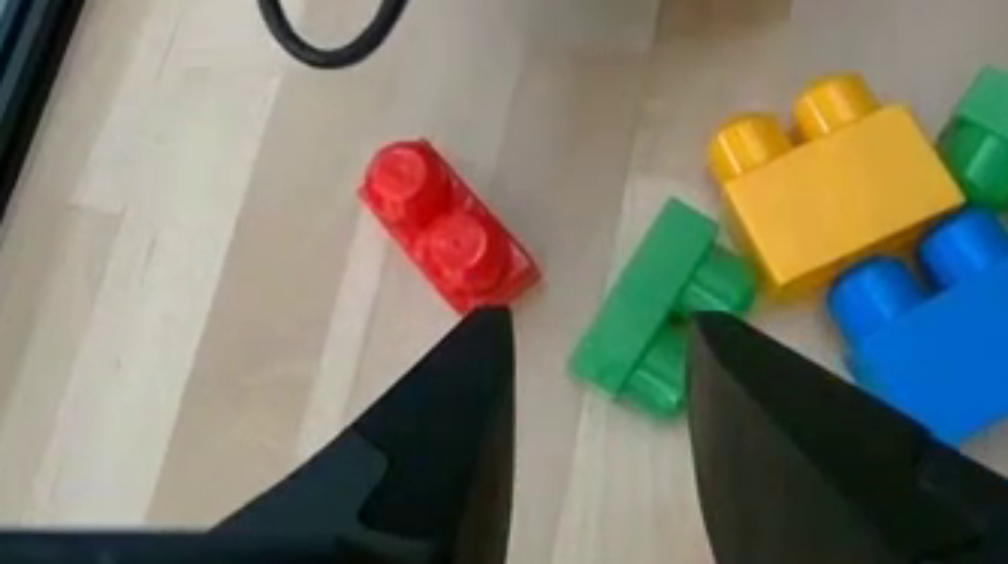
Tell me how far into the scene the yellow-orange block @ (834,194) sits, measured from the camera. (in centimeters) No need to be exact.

30 cm

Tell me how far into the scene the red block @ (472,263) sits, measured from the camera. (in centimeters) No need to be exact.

31 cm

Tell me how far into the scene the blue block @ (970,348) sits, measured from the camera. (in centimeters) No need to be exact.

28 cm

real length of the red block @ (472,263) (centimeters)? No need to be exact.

7 cm

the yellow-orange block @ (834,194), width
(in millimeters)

66 mm

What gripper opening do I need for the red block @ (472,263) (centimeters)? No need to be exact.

3 cm

